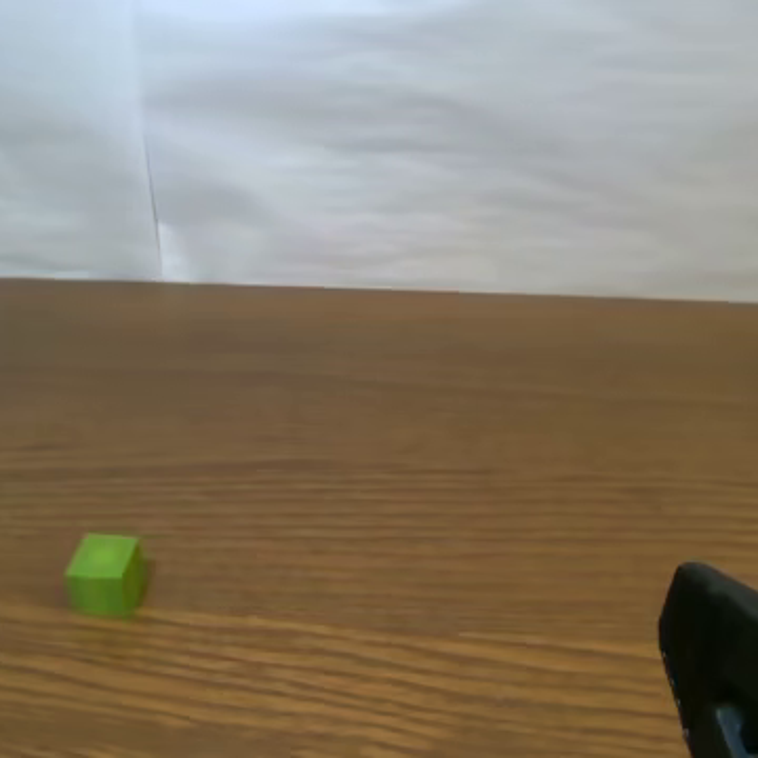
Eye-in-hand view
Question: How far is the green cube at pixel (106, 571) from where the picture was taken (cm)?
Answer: Its depth is about 30.8 cm.

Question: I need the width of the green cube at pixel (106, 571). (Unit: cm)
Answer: That'd be about 3.5 cm.

